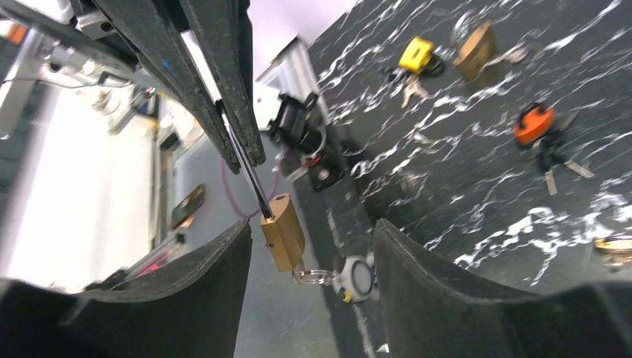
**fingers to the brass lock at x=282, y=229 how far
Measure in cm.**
Around 1.0 cm.

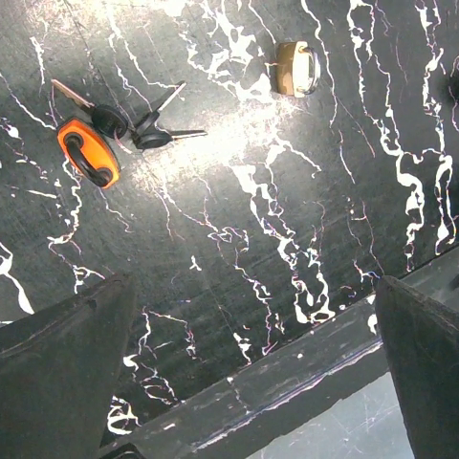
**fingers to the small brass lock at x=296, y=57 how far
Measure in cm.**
Around 19.4 cm.

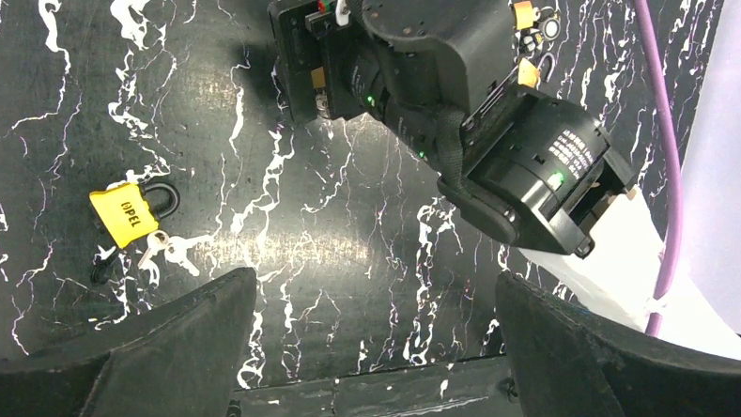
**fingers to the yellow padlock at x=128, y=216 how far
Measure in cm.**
Around 27.9 cm.

